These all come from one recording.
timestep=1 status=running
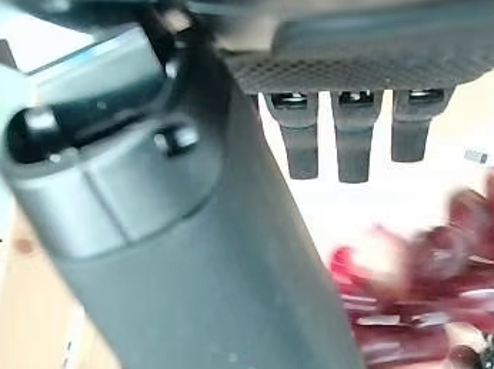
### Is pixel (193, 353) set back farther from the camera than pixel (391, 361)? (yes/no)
No

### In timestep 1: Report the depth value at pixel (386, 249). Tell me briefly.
Approximately 14.7 centimeters.

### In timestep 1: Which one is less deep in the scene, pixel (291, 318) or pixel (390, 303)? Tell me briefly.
Going with pixel (291, 318).

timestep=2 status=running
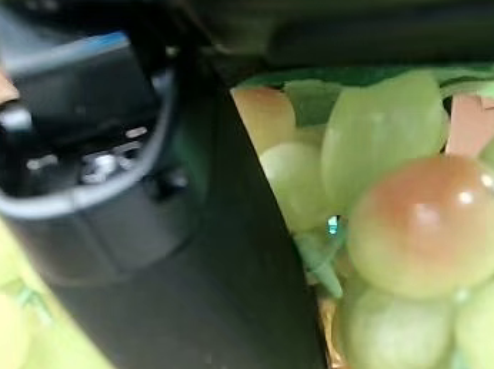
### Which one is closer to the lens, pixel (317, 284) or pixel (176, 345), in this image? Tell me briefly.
Pixel (176, 345), by the look of it.

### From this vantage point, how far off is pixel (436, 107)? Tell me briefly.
8.0 centimeters, roughly.

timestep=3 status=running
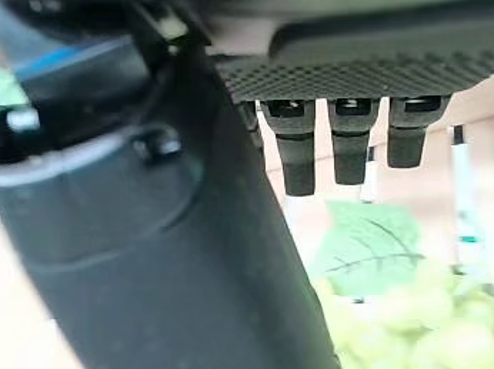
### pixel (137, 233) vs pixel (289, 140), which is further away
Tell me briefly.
Looks like pixel (289, 140).

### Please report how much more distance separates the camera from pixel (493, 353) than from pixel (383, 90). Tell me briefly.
Looks like 7.0 centimeters.

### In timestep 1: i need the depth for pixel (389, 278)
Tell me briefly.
Looks like 13.8 centimeters.

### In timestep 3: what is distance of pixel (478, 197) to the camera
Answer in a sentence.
I'd estimate 22.7 centimeters.

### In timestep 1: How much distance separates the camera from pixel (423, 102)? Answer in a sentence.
Pixel (423, 102) sits about 11.3 centimeters away.

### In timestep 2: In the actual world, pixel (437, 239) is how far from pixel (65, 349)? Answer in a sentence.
It comes to 7.7 centimeters.

